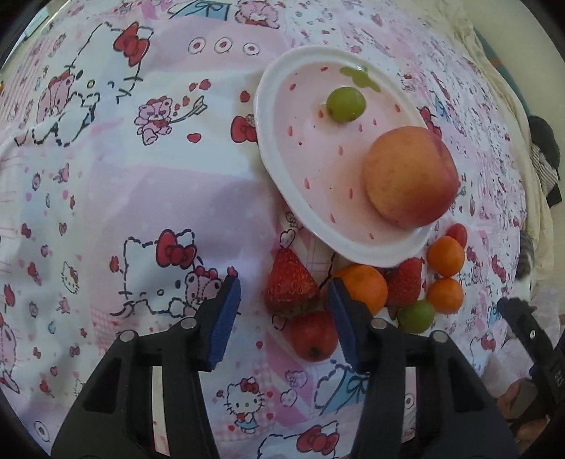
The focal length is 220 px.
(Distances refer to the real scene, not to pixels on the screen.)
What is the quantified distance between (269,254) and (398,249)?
0.340 feet

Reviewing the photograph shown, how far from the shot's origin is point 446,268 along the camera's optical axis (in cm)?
17.0

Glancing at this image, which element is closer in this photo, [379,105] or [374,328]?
[374,328]

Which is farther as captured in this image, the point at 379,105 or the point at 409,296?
the point at 379,105

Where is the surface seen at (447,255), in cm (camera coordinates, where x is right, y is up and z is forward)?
(16.2, -2.8, 17.0)

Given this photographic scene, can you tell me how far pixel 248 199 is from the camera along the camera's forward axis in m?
0.122

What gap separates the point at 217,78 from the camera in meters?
0.124

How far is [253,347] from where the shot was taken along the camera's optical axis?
0.119 meters

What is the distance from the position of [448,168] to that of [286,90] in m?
0.134

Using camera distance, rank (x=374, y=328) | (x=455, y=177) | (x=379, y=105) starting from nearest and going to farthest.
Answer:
(x=374, y=328), (x=455, y=177), (x=379, y=105)

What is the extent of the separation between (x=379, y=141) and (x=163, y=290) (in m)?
0.176

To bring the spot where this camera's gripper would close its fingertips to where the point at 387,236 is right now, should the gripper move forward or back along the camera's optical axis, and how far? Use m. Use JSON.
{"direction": "forward", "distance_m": 0.034}

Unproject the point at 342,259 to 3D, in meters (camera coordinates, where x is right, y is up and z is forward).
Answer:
(0.043, -0.024, 0.152)

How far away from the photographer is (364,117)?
18.3 centimetres

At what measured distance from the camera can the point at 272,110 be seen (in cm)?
12.9

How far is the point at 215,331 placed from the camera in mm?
76

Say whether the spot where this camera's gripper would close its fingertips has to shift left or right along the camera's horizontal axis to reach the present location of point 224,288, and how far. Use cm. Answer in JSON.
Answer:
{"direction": "left", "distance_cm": 3.0}

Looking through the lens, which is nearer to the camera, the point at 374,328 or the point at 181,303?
the point at 374,328

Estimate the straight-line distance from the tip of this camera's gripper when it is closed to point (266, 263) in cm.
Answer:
1.6

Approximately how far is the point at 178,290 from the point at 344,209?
0.418 feet

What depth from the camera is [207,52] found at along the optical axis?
0.398 feet

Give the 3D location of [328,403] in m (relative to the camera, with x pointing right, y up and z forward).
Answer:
(0.032, -0.125, 0.114)

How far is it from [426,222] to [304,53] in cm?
16.8

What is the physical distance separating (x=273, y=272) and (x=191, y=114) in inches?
4.42

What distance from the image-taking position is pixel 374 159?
144 millimetres

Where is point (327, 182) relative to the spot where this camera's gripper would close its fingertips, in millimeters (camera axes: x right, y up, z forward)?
(34, 69, 31)

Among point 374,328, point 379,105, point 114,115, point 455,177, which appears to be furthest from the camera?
point 379,105
